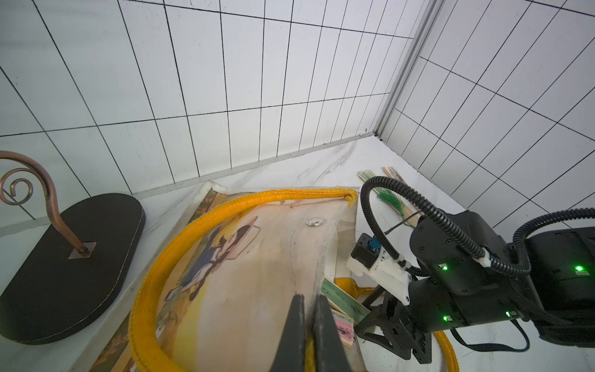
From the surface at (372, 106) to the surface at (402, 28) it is 21.7 cm.
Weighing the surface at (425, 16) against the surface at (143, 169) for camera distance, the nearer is the surface at (143, 169).
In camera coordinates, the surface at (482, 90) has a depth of 57.8 cm.
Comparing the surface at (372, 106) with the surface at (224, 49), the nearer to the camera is the surface at (224, 49).
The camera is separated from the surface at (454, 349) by 34.9 cm.
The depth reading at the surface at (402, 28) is 59.2 cm.
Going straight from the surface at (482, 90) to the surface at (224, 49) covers 66.6 cm.
